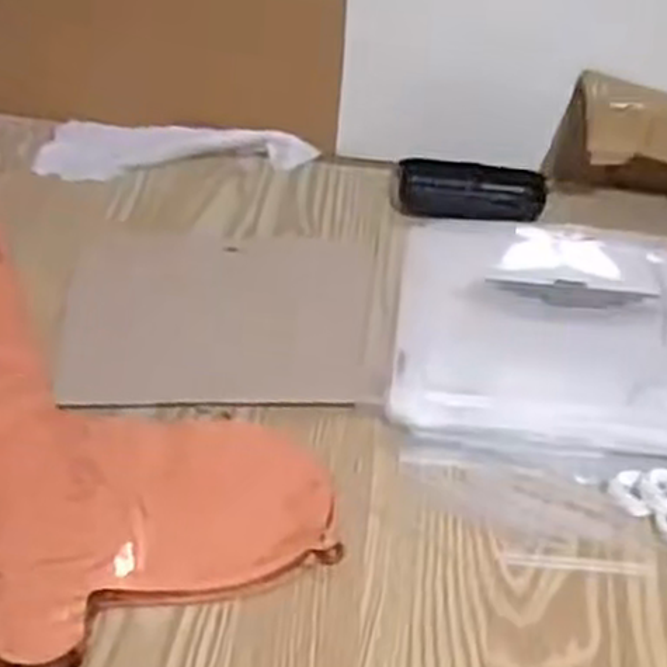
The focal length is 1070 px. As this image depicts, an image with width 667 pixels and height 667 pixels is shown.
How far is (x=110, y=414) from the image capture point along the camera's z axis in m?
0.60

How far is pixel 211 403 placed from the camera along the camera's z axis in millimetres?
623

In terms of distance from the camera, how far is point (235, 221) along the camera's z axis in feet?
2.53

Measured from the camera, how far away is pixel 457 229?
2.553 feet

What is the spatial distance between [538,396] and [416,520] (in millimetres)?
125

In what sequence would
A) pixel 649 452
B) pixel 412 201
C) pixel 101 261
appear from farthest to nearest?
pixel 412 201 → pixel 101 261 → pixel 649 452

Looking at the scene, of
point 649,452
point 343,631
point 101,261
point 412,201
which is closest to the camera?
point 343,631

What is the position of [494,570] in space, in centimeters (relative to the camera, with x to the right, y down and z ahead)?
(8.1, 11.8, 52.7)

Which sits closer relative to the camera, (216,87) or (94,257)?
(94,257)

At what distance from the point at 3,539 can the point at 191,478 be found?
3.83 inches

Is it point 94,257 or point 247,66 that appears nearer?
point 94,257

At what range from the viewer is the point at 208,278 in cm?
72.0

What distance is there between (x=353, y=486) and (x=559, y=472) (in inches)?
4.67

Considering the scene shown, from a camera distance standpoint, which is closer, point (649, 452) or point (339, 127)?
point (649, 452)

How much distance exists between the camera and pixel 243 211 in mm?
784

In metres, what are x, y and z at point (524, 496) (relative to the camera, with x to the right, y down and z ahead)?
(0.102, 0.087, 0.566)

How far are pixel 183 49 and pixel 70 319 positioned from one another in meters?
0.27

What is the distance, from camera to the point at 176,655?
483mm

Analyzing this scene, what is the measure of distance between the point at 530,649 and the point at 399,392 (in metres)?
0.18

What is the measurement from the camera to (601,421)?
61.7cm

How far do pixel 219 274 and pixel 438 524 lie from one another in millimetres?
260

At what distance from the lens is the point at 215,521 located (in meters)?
0.54

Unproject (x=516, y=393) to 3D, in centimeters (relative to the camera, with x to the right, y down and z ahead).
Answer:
(10.8, 3.6, 62.6)
